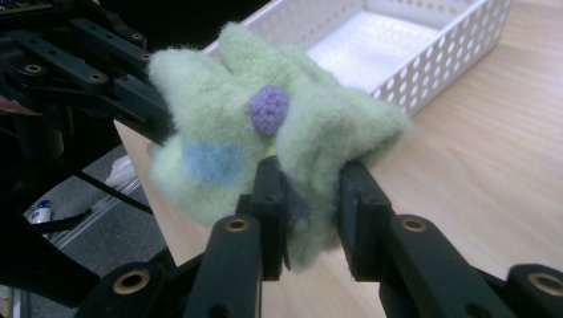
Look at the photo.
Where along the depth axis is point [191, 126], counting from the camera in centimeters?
~11.9 cm
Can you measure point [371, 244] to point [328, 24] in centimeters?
~40.1 cm
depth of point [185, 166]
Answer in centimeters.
~12.8 cm
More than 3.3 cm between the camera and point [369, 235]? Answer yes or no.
Yes
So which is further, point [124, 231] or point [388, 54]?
Point [124, 231]
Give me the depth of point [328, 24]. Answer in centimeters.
~40.9 cm
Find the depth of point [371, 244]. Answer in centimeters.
~7.3 cm
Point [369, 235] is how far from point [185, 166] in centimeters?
~8.7 cm
